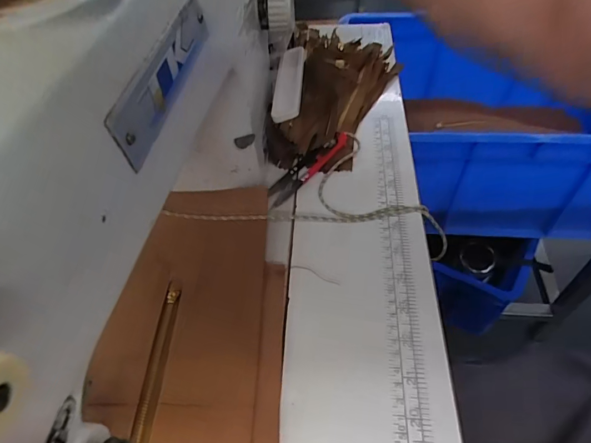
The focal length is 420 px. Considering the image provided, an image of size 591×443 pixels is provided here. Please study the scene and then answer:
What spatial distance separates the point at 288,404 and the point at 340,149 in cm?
23.6

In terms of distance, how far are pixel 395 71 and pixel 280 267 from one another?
0.972 ft

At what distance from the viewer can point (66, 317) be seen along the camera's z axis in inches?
4.86

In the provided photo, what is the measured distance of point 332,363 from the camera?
0.285 m

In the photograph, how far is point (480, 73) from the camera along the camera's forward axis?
80.7 centimetres

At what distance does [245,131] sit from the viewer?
327 millimetres

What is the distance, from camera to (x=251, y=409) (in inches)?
10.42

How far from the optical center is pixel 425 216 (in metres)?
0.364

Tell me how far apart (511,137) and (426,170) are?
0.115 metres

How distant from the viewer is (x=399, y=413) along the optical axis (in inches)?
10.34

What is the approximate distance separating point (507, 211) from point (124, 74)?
60.3cm

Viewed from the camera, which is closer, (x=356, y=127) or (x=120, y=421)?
(x=120, y=421)

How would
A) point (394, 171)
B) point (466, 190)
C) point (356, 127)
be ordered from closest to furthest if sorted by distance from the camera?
point (394, 171)
point (356, 127)
point (466, 190)

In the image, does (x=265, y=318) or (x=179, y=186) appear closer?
(x=265, y=318)

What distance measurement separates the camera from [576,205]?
1.949 ft

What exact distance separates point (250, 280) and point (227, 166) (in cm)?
9.5

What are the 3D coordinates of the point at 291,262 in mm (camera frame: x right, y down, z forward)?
(-3, 33, 338)

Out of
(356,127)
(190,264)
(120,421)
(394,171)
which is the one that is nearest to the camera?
(120,421)

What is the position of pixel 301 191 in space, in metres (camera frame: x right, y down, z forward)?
(0.005, -0.027, 0.386)

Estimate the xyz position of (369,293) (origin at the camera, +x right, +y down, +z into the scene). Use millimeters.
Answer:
(56, 55, 317)

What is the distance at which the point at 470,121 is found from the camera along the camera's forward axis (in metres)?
0.706

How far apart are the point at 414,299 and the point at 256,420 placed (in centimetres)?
14.0

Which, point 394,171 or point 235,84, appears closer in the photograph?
point 235,84
